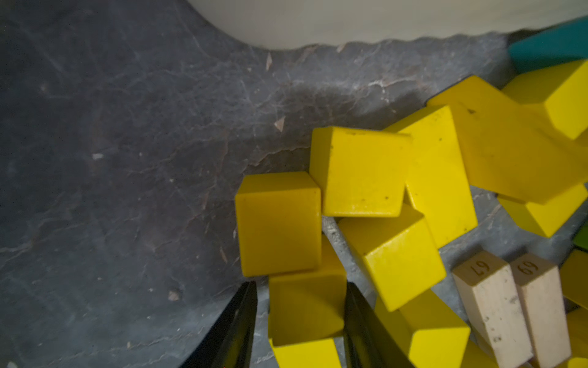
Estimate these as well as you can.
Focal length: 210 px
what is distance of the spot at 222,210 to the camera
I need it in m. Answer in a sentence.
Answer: It's about 0.095 m away.
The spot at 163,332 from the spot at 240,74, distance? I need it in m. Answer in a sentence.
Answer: They're about 0.122 m apart.
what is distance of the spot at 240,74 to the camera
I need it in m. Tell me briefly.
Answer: 0.086 m from the camera.
